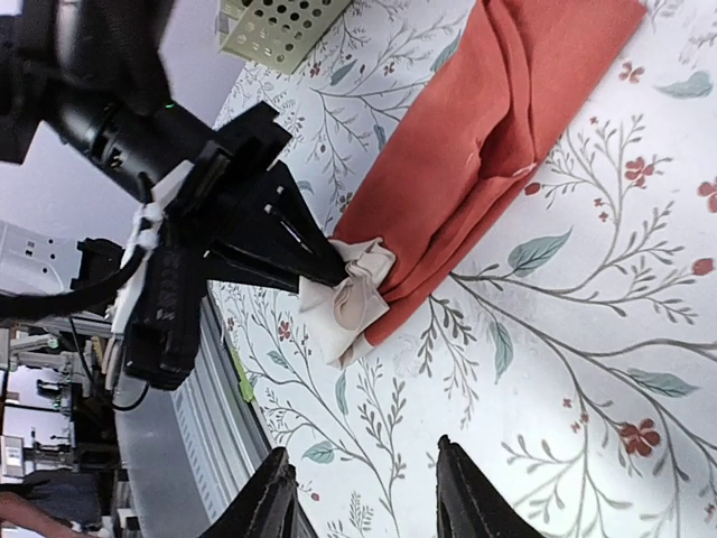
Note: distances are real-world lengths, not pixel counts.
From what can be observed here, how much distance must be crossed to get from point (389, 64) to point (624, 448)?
269 mm

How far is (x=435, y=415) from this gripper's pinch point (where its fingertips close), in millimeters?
89

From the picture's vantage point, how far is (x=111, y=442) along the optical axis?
2361mm

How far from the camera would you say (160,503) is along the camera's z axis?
1.436ft

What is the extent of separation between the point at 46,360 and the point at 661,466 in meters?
1.51

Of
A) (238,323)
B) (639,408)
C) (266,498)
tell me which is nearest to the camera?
(266,498)

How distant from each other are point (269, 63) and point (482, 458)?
375 millimetres

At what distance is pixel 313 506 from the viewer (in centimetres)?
21.8

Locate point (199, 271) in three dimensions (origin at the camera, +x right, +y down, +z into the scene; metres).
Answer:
(-0.060, 0.002, 0.135)

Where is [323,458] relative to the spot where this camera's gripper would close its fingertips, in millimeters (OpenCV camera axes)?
(-25, 70, 128)

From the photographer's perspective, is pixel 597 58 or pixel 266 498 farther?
pixel 597 58

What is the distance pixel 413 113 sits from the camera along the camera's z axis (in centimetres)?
20.4

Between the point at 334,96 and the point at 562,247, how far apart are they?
22.5 cm

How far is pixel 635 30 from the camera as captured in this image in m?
0.12

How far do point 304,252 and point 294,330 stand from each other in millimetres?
95

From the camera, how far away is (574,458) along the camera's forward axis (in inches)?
4.79

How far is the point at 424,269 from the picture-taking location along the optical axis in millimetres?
188

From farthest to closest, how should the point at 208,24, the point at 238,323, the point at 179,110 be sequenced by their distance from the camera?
1. the point at 208,24
2. the point at 238,323
3. the point at 179,110

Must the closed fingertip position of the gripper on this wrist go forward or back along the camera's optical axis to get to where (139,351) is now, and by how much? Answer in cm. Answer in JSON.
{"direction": "forward", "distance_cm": 2.0}

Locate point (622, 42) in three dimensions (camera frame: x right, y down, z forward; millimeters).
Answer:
(120, -103, 126)

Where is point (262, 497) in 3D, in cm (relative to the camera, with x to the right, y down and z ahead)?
(-2.0, 4.8, 6.8)

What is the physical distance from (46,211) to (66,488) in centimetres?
225.4

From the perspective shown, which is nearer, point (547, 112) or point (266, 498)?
point (266, 498)

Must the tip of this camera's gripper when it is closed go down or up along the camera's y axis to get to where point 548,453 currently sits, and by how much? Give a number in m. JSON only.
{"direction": "down", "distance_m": 0.024}

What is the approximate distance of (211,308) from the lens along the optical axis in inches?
15.49

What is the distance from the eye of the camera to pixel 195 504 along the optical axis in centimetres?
34.6
